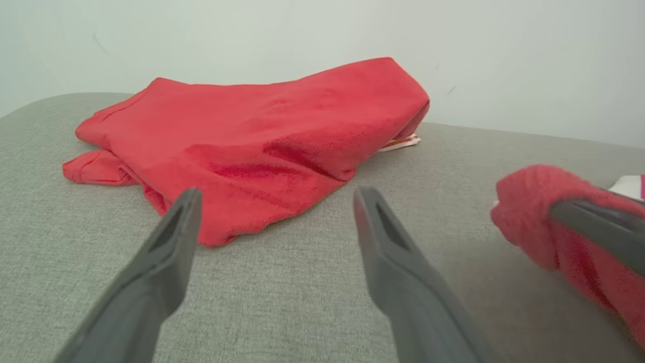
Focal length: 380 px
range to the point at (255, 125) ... 31 cm
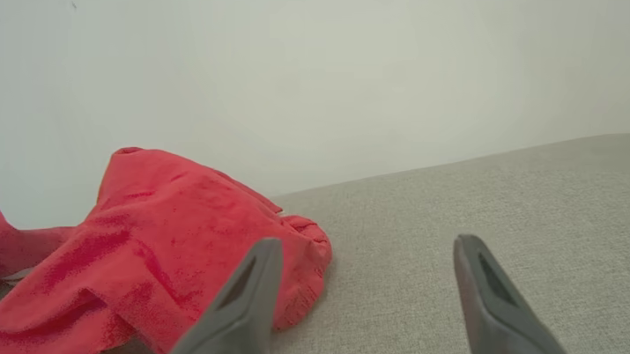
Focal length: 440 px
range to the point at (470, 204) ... 36 cm
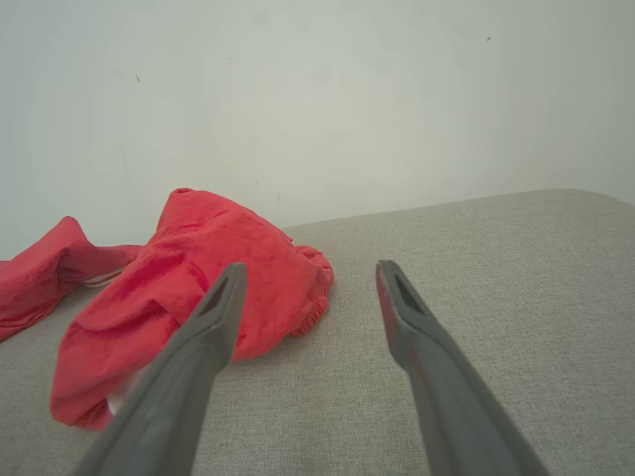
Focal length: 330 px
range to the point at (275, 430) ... 19 cm
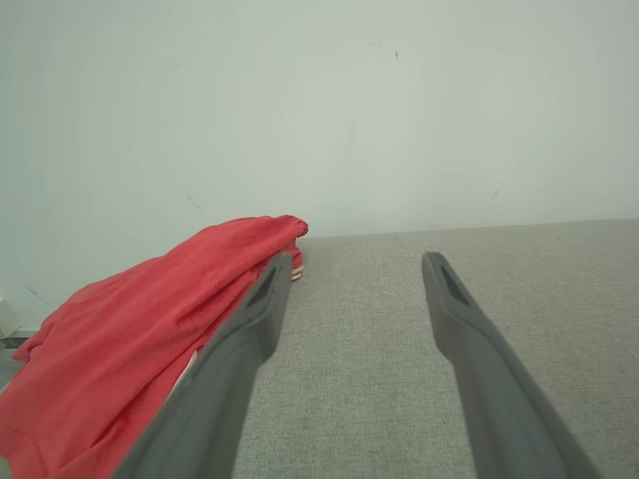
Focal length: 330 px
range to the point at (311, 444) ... 21 cm
